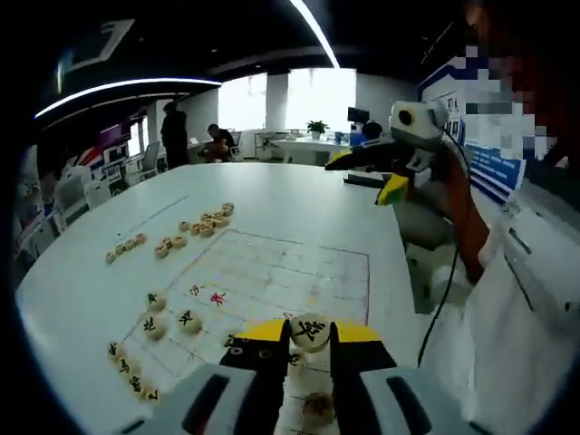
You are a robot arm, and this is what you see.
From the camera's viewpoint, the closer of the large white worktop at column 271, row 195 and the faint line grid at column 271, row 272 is the faint line grid.
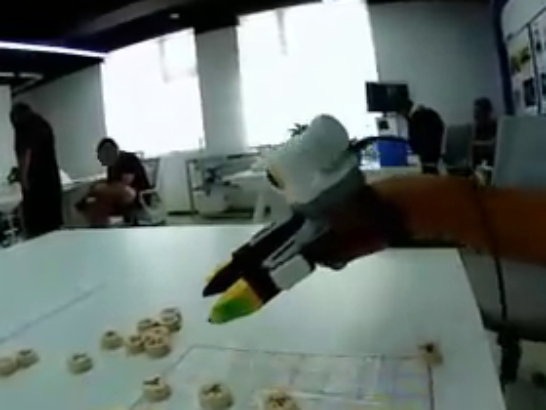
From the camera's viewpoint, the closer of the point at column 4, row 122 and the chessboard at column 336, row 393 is the chessboard at column 336, row 393.
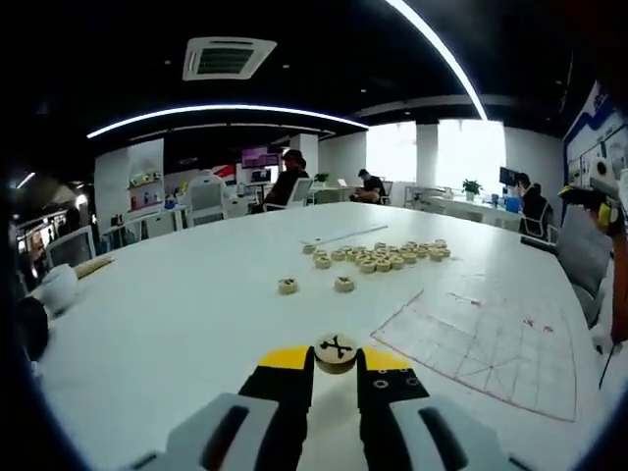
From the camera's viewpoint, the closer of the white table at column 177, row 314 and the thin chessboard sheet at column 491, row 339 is the thin chessboard sheet.
